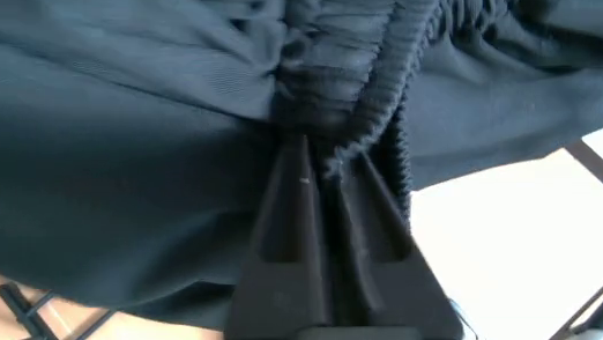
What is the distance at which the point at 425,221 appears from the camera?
133.2 cm

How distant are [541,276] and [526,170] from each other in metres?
0.383

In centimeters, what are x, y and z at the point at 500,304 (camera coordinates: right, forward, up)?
(66.4, 126.7, -44.9)

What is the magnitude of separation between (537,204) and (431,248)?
1.464 feet

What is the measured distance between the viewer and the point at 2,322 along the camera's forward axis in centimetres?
115.5

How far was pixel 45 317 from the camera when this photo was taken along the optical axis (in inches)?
46.17

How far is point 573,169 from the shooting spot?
1437 mm

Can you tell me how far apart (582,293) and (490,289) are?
12.45 inches

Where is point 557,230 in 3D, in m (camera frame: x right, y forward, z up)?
(0.914, 1.359, -0.217)

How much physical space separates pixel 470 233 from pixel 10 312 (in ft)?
5.059

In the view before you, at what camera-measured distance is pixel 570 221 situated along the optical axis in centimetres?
137.3

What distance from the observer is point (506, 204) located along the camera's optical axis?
1381mm

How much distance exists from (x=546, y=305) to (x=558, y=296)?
5.5 centimetres

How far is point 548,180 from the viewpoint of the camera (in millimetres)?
1416

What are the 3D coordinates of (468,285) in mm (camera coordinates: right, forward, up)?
(563, 1281, -388)

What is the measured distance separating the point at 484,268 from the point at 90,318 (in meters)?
1.309

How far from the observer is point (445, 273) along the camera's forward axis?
4.212 ft

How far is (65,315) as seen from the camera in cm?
117.7
